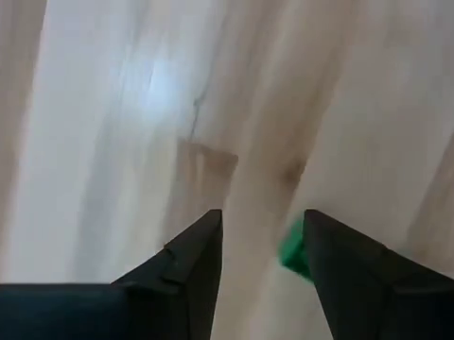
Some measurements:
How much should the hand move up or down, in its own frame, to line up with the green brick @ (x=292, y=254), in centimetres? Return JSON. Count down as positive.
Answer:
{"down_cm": 7}
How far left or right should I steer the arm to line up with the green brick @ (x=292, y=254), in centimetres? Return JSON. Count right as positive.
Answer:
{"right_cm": 3}
